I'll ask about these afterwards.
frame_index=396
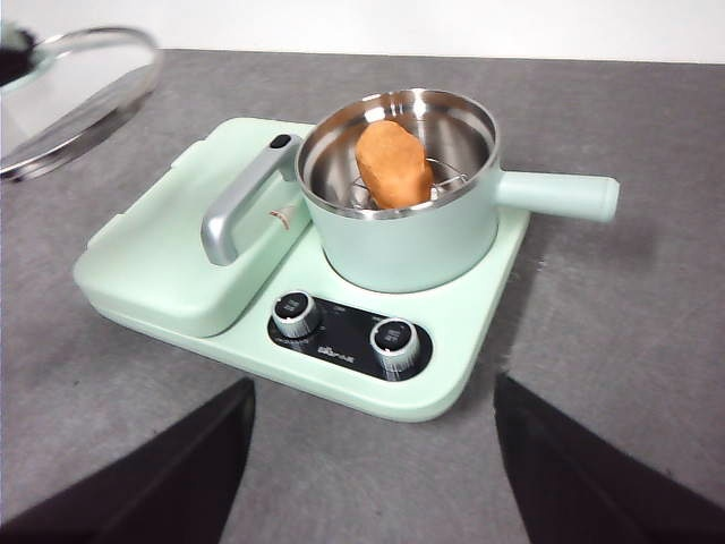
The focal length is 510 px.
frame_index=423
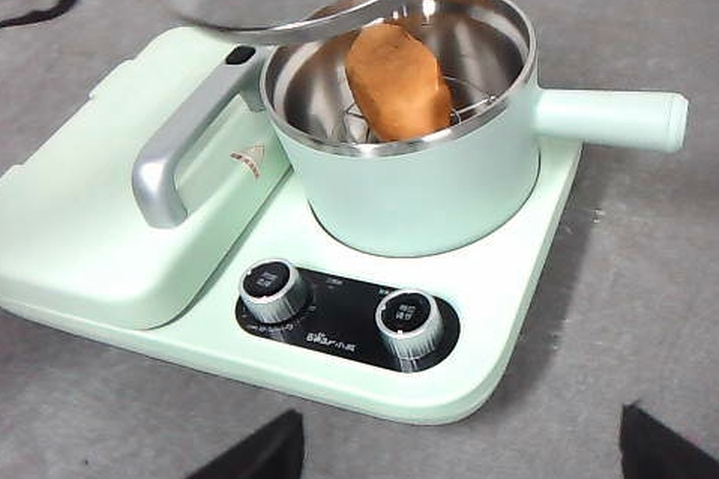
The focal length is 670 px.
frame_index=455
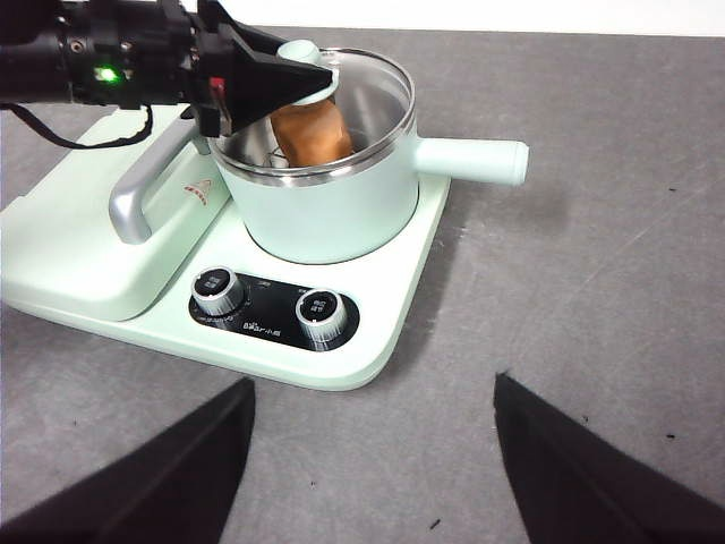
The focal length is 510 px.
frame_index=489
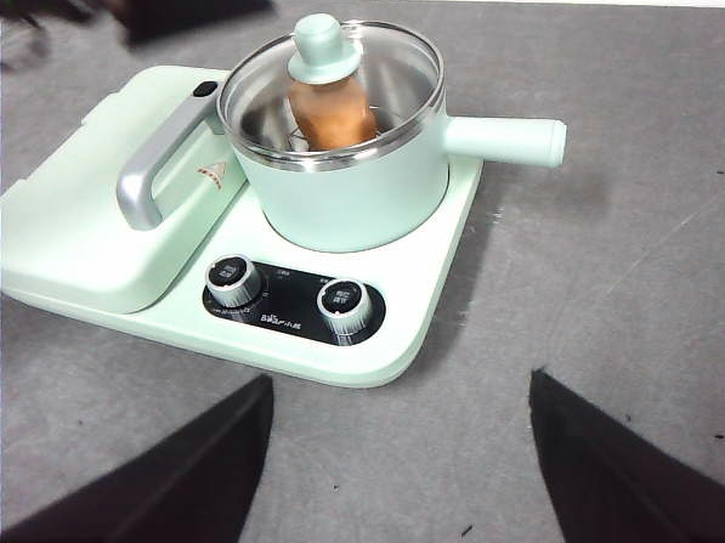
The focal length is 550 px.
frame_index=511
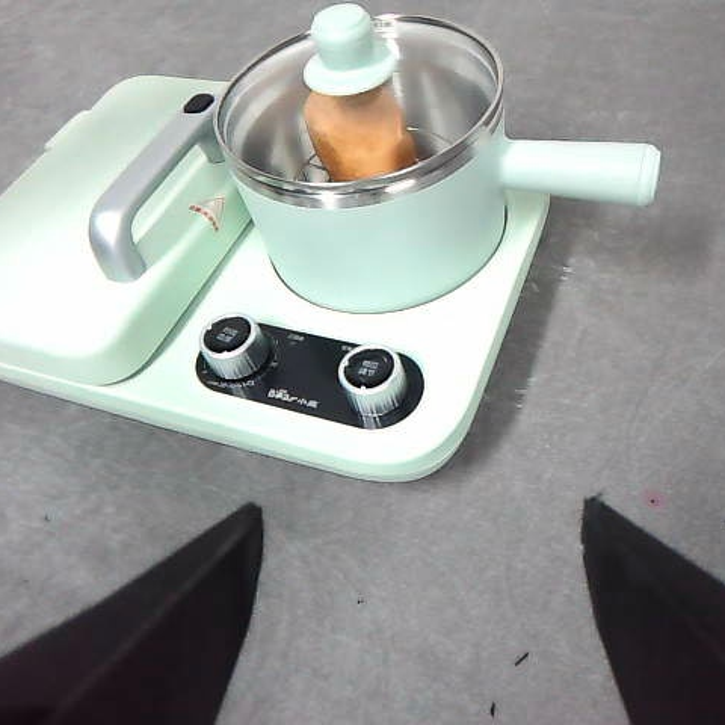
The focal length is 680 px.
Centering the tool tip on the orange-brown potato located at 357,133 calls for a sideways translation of 0.033 m to the left.
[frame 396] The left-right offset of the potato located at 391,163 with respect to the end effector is 0.015 m to the right.
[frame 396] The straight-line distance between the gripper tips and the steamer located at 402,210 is 0.228 m.
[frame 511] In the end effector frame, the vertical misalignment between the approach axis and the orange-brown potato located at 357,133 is 0.053 m up.
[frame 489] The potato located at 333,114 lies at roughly 0.376 m from the camera.
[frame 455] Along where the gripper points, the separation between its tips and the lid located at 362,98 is 0.335 m.
